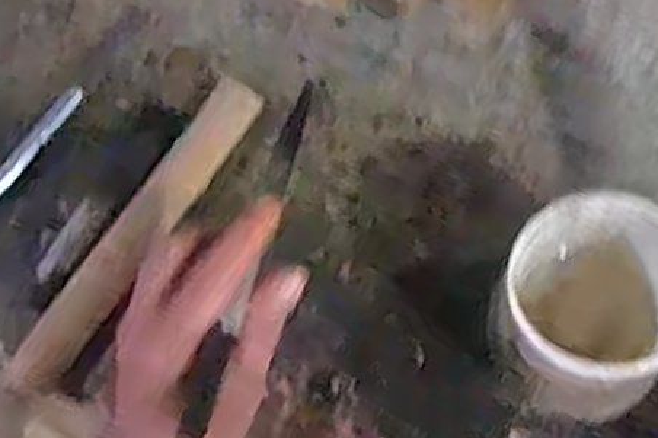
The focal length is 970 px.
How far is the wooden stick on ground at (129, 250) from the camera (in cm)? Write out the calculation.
Edges: (248, 86), (19, 389)
Physical span ≈ 24.1 cm
Span in the image = √((248 − 19)² + (389 − 86)²) = 380 px
Distance = focal length × physical span / span in the image = 970 × 24.1 / 380 = 61.5 cm
